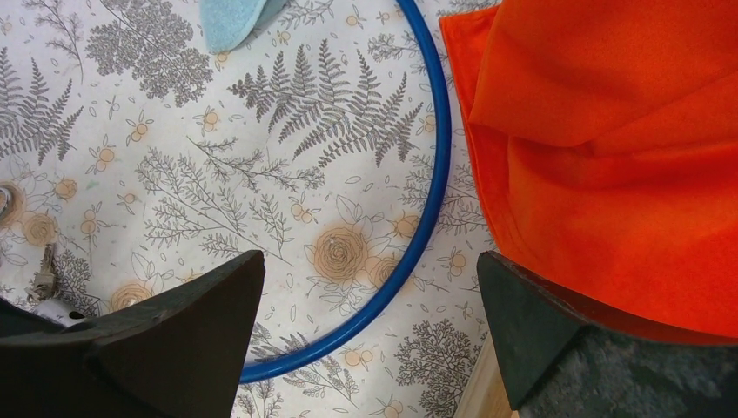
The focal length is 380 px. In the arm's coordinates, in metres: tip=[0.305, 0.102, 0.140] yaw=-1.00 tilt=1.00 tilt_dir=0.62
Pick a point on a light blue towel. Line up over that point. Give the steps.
Light blue towel: at (221, 23)
Going straight down, the gripper lands at: (388, 260)
Offset right in the image ≈ -0.128 m
Offset up in the image ≈ 0.186 m
Image right, in the arm's axes = (cos(yaw), sin(yaw)) = (cos(-1.00), sin(-1.00)) = (0.540, -0.841)
Image up, in the arm's axes = (-sin(yaw), cos(yaw)) = (0.841, 0.540)
Move = offset right · image right + offset up · image up = -0.128 · (0.540, -0.841) + 0.186 · (0.841, 0.540) = (0.087, 0.208) m
Goal = tip + move = (0.305, 0.102) + (0.087, 0.208) = (0.392, 0.310) m
Length of the move = √(0.087² + 0.208²) = 0.225 m
Lined up before moving (within 0.02 m)? 0.225 ≥ 0.02, so no
